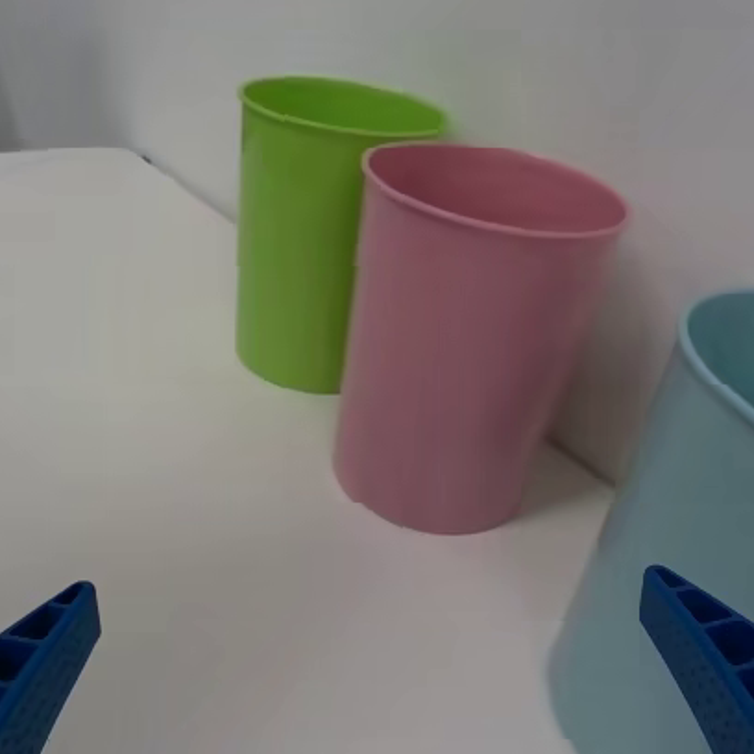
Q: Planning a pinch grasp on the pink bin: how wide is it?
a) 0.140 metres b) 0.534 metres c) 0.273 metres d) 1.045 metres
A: a) 0.140 metres
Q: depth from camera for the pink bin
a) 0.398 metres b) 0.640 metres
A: a) 0.398 metres
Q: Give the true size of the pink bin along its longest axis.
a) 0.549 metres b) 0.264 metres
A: b) 0.264 metres
